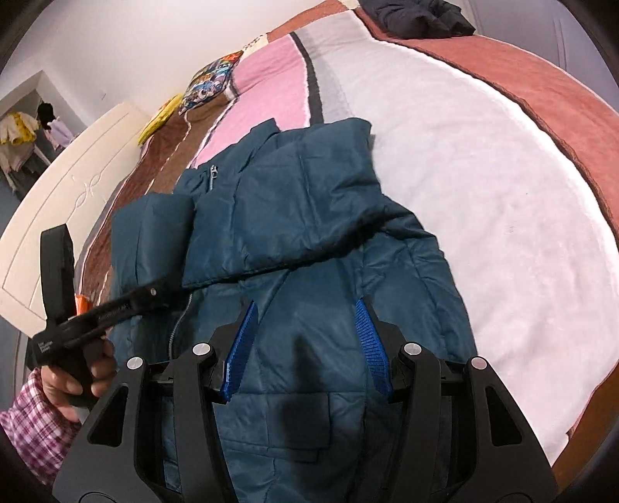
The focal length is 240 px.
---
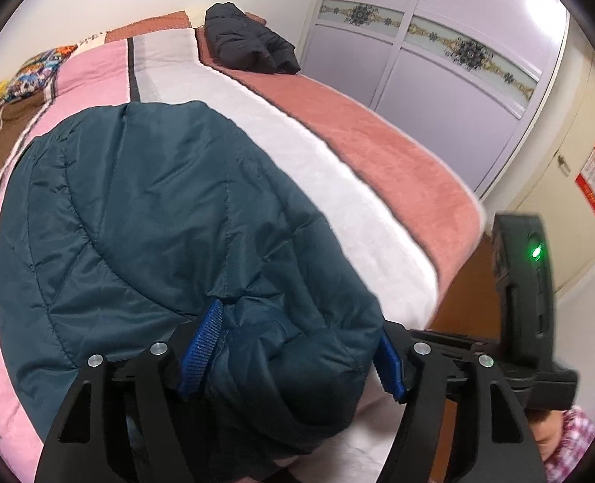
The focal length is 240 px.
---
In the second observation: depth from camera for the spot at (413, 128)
That's 98.8 cm.
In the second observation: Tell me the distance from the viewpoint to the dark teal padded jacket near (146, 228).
13.3 cm from the camera.
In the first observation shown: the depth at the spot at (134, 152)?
About 103.1 cm.
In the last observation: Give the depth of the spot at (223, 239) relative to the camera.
13.4 cm.
